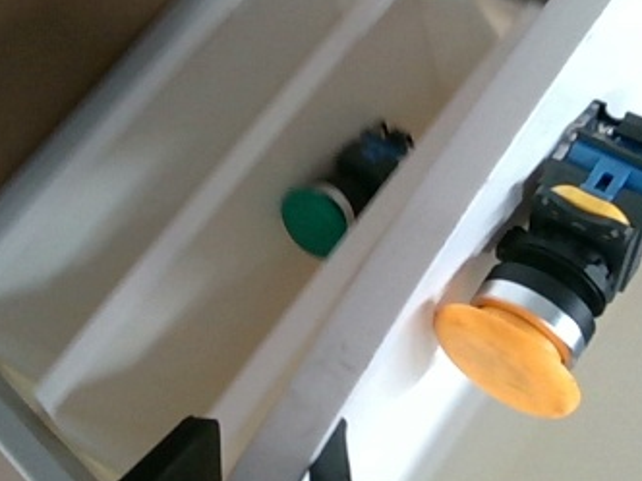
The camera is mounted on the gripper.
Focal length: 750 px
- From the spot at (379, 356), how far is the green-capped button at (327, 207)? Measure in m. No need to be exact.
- 0.21 metres.
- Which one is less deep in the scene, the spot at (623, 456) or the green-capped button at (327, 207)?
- The spot at (623, 456).
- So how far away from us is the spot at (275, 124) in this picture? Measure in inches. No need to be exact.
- 13 inches.
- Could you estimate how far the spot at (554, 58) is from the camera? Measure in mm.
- 162 millimetres.
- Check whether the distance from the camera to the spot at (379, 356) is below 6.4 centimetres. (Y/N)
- N.
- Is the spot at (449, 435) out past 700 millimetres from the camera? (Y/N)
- N.
